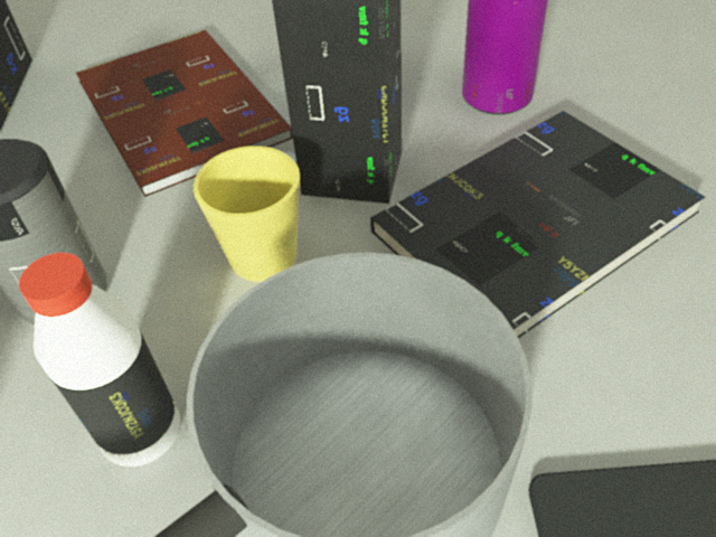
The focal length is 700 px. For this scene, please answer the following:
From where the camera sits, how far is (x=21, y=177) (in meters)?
0.422

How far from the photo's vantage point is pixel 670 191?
53.6cm

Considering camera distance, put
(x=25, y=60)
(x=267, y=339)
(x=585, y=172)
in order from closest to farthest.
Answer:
(x=267, y=339) < (x=585, y=172) < (x=25, y=60)

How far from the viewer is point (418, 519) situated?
390mm

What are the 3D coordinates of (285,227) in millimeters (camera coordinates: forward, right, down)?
(484, -50, -28)

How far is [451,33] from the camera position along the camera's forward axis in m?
0.736

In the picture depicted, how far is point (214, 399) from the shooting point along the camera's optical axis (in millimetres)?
382

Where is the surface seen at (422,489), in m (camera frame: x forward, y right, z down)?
(0.402, 0.037, 0.127)

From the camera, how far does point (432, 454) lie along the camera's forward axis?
0.416 m

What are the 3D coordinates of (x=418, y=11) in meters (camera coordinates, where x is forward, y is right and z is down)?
(0.769, 0.067, -0.282)

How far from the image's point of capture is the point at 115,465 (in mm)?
426

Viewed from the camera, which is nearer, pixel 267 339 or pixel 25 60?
pixel 267 339

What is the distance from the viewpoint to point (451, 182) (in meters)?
0.556

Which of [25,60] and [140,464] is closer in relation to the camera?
[140,464]

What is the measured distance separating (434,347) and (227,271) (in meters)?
0.177

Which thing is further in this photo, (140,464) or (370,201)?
(370,201)

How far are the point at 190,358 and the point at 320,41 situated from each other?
0.231 m

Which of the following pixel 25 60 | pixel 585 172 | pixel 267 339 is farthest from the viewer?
pixel 25 60

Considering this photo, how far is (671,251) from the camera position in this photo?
0.518 m

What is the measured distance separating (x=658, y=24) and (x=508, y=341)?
1.709ft

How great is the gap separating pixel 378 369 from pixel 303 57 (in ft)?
0.715

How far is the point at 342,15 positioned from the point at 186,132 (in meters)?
0.232

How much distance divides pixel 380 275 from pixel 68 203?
0.217 m
